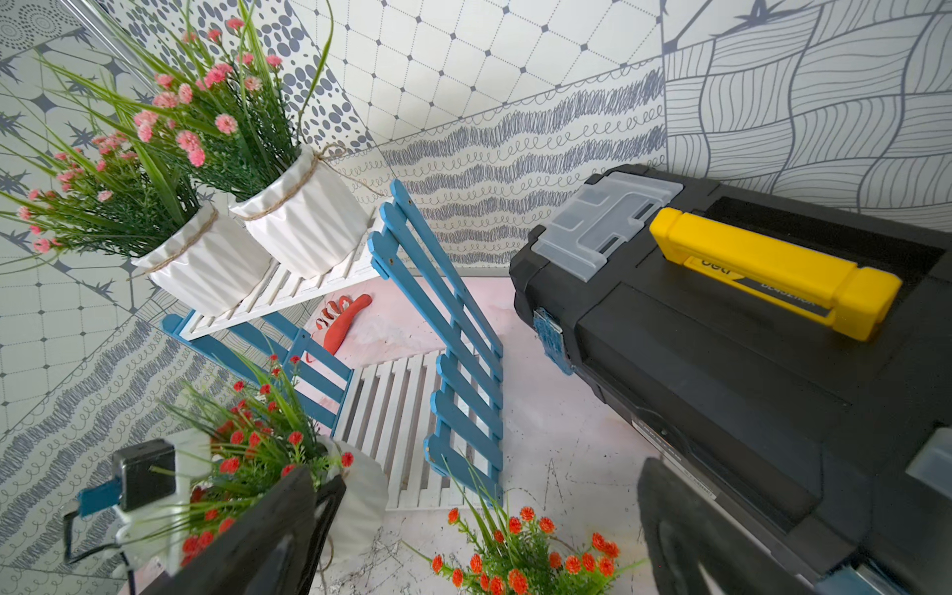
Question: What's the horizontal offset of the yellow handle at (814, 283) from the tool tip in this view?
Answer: From here, 7.0 in right.

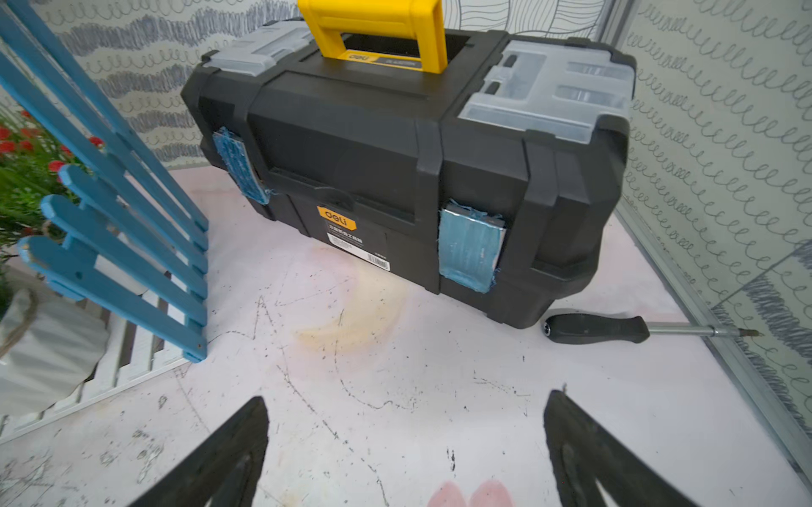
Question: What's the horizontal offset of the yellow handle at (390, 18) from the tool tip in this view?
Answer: From here, 0.4 in left.

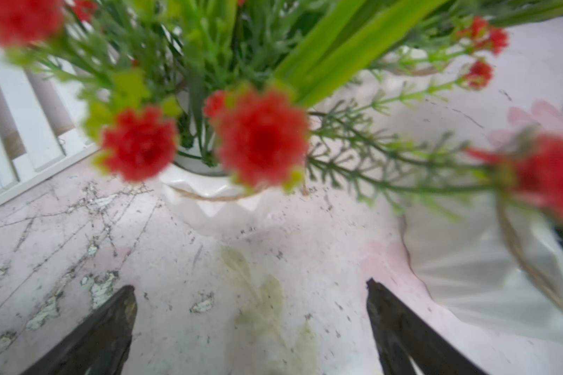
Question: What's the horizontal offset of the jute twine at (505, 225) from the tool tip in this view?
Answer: From here, 4.6 in right.

